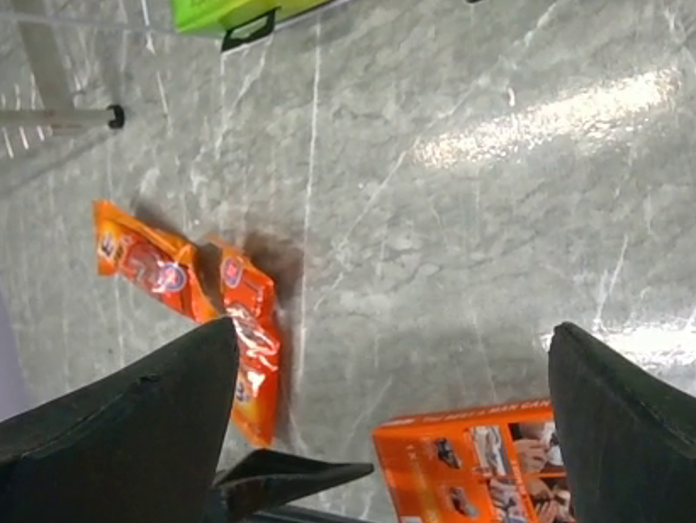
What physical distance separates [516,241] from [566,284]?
0.037 meters

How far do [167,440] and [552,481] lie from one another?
0.301 meters

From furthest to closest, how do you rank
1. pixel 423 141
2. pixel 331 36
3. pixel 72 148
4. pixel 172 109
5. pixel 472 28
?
pixel 72 148
pixel 172 109
pixel 331 36
pixel 423 141
pixel 472 28

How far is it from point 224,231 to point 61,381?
0.440 meters

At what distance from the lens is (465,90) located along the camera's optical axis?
1.255 ft

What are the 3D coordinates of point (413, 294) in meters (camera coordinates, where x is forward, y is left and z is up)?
(0.440, -0.044, -0.022)

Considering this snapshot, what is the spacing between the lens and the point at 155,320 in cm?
68.3

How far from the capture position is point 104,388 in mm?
106

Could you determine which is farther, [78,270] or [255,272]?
[78,270]

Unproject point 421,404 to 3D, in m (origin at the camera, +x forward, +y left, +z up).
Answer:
(0.453, -0.051, -0.097)

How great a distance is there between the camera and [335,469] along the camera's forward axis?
1.404 feet

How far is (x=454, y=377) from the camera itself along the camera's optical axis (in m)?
0.428

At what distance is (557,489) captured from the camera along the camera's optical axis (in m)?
0.359

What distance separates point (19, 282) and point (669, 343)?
835mm

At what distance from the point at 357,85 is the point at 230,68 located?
0.446 ft

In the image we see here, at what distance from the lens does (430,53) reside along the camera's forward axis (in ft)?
1.293

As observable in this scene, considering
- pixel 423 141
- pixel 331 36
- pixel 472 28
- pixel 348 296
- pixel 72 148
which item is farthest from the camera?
pixel 72 148

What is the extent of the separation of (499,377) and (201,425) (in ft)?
1.000

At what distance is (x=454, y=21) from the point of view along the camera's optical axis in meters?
0.378

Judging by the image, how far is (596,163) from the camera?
33.5 cm

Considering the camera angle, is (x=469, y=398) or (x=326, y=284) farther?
(x=326, y=284)

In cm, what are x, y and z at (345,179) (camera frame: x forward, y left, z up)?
(46.3, 0.1, 5.7)

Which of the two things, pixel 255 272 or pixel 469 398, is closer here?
pixel 469 398
